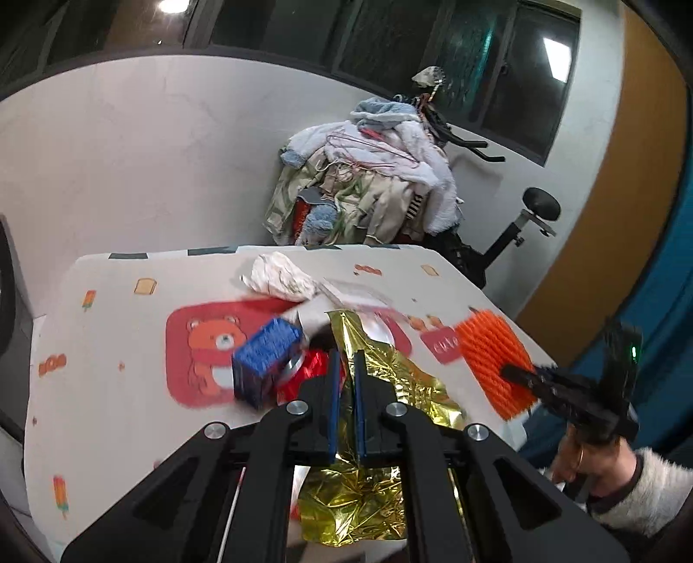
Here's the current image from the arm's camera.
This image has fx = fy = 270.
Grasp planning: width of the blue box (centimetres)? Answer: Approximately 4.8 cm.
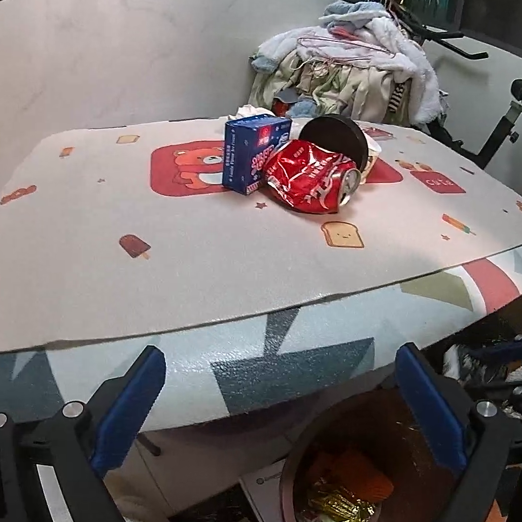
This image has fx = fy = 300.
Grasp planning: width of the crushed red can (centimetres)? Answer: Approximately 10.1 cm.
